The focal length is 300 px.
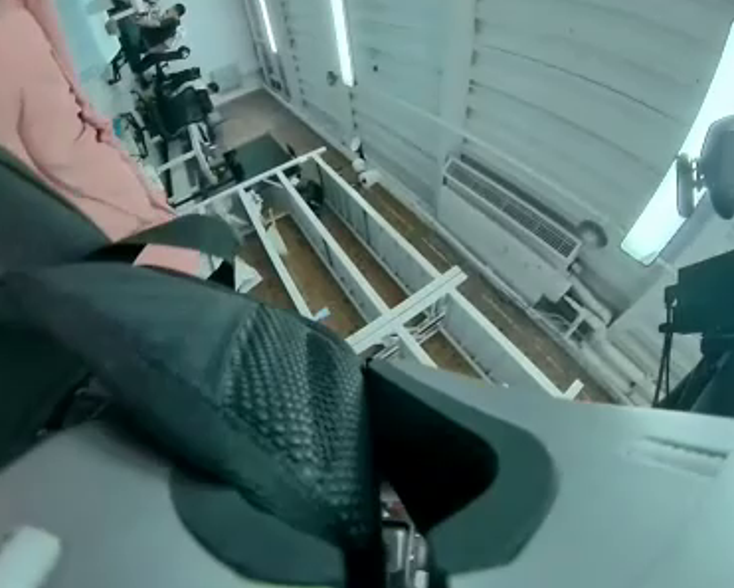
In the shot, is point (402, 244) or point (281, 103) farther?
point (281, 103)

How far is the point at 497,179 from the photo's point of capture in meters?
2.275

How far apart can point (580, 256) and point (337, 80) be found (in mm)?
3014

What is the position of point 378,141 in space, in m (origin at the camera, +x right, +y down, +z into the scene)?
(0.169, -1.987, 3.590)

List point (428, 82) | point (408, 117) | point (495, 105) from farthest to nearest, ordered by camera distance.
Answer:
point (408, 117) → point (428, 82) → point (495, 105)

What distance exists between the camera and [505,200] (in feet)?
6.834

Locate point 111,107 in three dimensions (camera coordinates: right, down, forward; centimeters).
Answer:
(-293.2, -191.7, 229.8)

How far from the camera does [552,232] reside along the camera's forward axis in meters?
1.876

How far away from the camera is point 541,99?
1.534m

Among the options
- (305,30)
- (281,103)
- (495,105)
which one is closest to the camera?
(495,105)

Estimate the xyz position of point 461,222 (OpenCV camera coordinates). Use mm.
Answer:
(852, -609, 2560)

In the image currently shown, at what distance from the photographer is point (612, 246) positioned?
173.5 centimetres

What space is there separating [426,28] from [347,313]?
251.9 cm

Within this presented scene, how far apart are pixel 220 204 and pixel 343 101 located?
8.024ft

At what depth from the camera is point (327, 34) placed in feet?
9.470

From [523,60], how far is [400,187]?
78.85 inches

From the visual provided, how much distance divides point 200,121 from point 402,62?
113.52 inches

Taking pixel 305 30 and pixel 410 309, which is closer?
pixel 410 309

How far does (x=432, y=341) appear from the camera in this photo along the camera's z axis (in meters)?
2.402

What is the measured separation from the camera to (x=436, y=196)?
10.290 feet

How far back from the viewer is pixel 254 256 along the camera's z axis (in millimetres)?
2872

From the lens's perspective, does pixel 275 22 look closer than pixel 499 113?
No

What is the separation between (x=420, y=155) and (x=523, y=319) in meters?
1.979
